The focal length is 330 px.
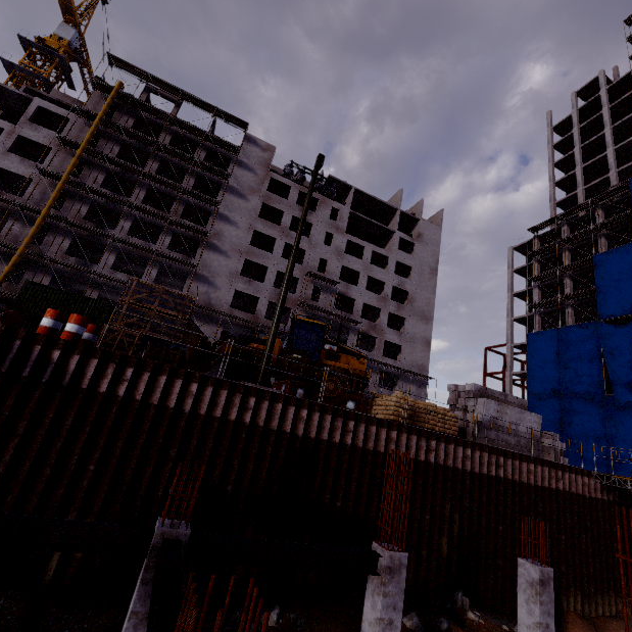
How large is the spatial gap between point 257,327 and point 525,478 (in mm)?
27349

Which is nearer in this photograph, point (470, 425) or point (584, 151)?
point (470, 425)

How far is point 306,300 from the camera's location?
3971 centimetres

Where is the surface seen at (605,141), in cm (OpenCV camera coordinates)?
(4323, -2604, 4867)

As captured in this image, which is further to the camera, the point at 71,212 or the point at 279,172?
the point at 279,172

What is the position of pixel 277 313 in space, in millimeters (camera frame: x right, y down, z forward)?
(-1581, -83, 13286)

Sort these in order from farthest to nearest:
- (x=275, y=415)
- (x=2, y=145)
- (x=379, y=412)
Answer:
(x=2, y=145), (x=379, y=412), (x=275, y=415)

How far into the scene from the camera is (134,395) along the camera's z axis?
401 inches

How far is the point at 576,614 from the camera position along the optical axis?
14473 millimetres

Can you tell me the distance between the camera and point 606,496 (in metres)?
17.5

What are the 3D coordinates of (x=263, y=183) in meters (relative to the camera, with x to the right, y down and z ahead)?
(-6.58, -16.75, 41.13)

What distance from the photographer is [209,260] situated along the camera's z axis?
3623 cm

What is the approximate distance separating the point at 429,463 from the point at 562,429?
3091cm

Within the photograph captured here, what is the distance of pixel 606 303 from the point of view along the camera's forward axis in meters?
34.8

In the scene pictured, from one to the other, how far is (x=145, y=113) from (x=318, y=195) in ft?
71.8

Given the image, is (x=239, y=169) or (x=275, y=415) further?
(x=239, y=169)

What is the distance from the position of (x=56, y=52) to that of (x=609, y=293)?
75.1 meters

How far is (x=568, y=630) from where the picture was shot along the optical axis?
1375 centimetres

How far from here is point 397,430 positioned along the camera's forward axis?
1347 cm

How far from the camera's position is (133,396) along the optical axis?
10.2 meters

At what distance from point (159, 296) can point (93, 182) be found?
30.2 metres

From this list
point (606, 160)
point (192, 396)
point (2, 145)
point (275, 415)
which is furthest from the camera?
point (606, 160)

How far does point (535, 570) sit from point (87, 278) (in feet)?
122
